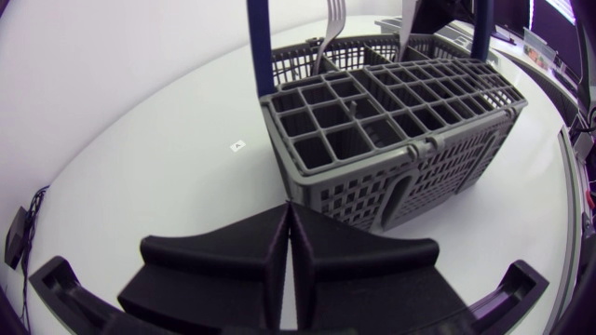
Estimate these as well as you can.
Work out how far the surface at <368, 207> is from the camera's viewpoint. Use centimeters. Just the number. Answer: 12.6
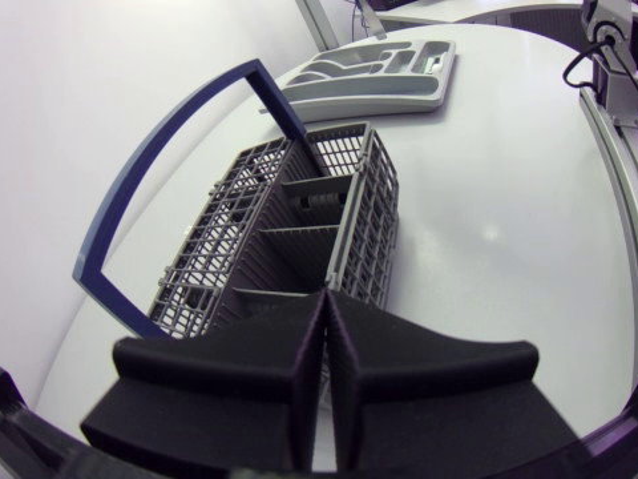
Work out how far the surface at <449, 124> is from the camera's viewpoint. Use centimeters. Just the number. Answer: 38.1
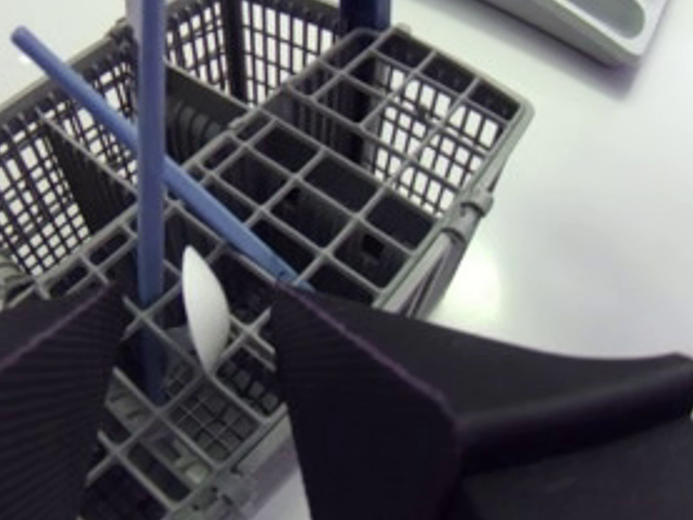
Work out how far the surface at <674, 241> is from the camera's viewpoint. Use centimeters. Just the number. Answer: 31.1
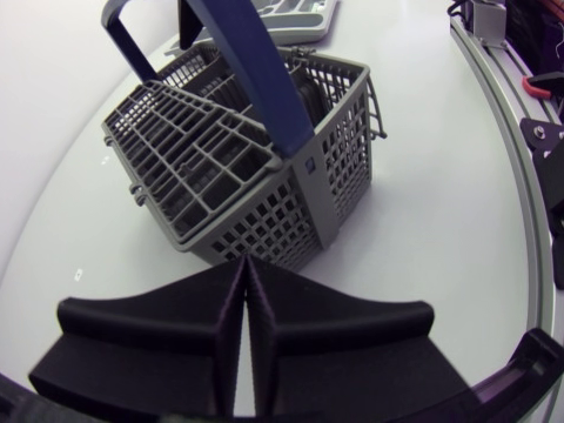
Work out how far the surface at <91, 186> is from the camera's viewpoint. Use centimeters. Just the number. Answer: 38.8
